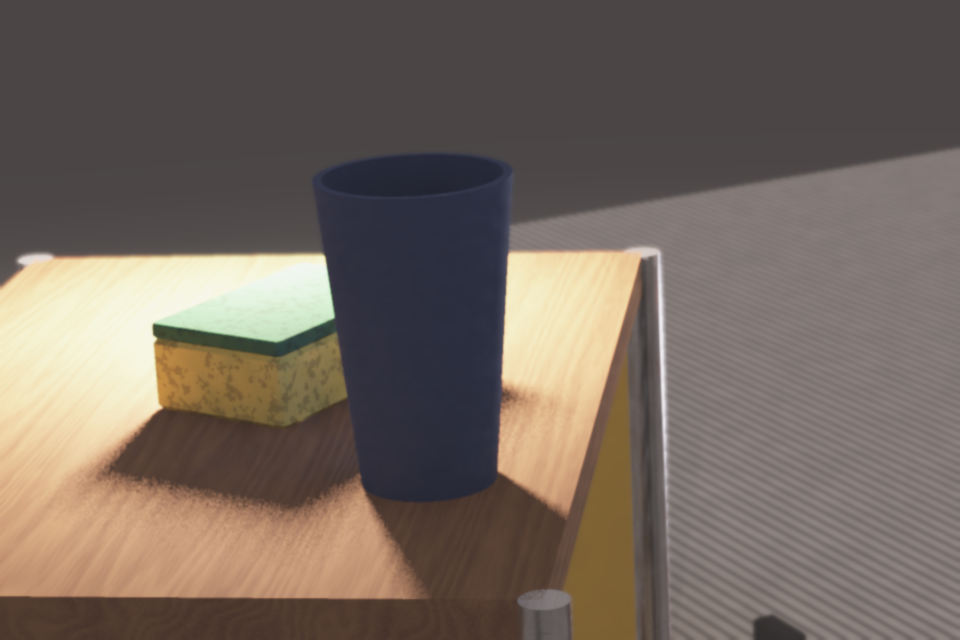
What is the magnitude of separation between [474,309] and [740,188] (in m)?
5.844

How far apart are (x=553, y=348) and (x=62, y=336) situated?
0.208 m

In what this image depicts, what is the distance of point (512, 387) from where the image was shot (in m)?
0.981

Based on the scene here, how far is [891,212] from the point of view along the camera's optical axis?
6.331m

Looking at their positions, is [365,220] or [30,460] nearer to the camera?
[365,220]

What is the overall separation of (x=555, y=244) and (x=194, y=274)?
5.040 metres

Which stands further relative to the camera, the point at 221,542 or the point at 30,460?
the point at 30,460

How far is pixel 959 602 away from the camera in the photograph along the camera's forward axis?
3.991m

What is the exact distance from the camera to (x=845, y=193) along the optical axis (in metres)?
6.538

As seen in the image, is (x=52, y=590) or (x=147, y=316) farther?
(x=147, y=316)

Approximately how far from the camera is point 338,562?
816 millimetres

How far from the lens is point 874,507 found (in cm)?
440.1

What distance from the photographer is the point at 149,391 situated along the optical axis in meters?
0.998

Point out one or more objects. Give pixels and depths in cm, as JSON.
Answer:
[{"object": "sponge", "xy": [254, 352], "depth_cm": 94.1}]

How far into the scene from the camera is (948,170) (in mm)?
6723

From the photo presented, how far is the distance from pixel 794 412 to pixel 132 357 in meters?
3.934

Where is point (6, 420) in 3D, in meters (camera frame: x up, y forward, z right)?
(-0.038, 0.971, -0.177)

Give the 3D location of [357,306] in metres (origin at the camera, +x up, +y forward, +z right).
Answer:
(0.004, 0.847, -0.040)
